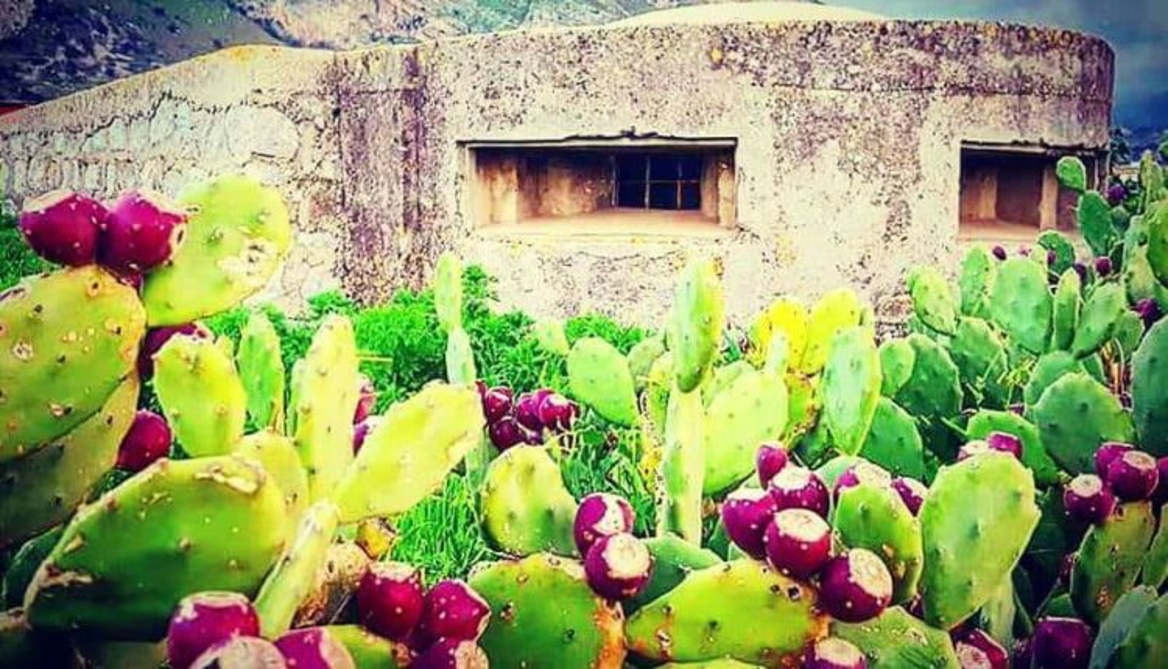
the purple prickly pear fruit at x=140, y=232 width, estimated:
0.06 m
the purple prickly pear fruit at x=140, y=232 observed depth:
1.53 m
